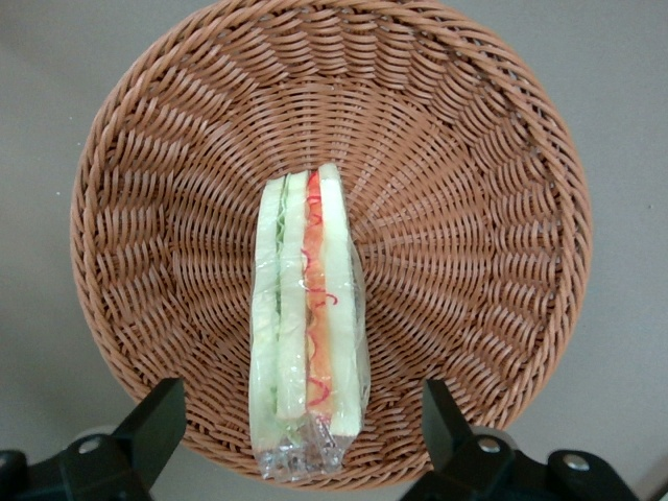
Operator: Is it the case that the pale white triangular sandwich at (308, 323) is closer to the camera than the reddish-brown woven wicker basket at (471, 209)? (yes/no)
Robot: yes
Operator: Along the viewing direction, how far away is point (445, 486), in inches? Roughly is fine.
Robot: It's 3 in away.
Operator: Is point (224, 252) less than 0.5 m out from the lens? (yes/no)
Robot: yes
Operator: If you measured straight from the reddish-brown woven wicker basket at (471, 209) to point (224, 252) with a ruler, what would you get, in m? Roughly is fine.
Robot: Estimated: 0.16 m.
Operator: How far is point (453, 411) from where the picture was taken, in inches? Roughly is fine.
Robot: Maybe 5 in.
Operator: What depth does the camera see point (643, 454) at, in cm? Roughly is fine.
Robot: 30 cm or so.
